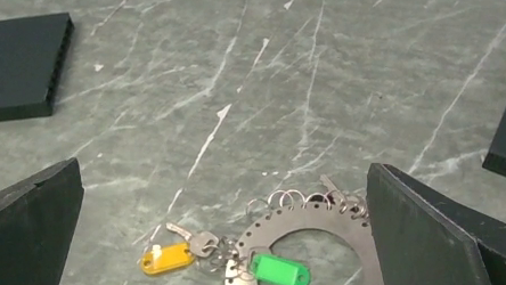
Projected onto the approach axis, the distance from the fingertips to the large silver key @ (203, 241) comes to four inches.
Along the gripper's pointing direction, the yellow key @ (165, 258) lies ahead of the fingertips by four inches.
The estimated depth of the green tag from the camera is sixteen inches.
